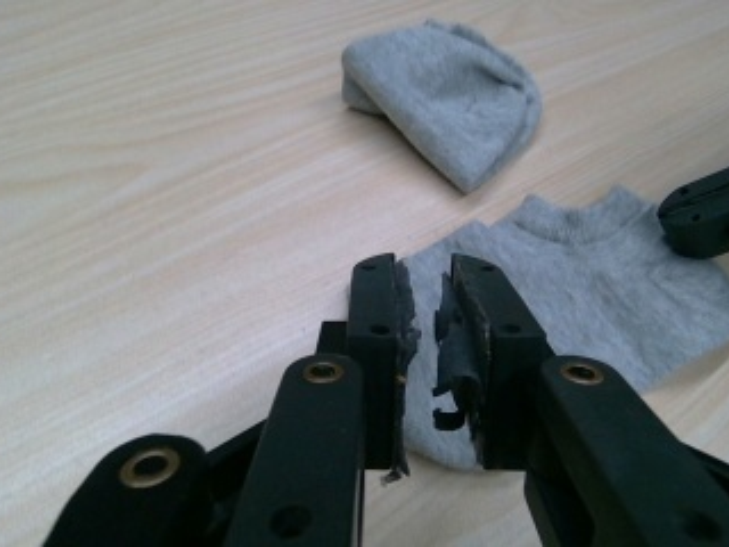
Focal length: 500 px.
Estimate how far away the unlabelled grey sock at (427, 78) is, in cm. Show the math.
True size ≈ 8.0 cm
Opposite edges: (372, 36), (519, 149)
Size in the image = √((519 − 372)² + (149 − 36)²) = 185 px
Distance = focal length × true size ÷ size in the image = 500 × 8.0 ÷ 185 = 21.6 cm
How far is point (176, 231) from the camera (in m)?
0.180
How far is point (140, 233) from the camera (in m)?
0.178
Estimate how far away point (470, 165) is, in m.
0.197
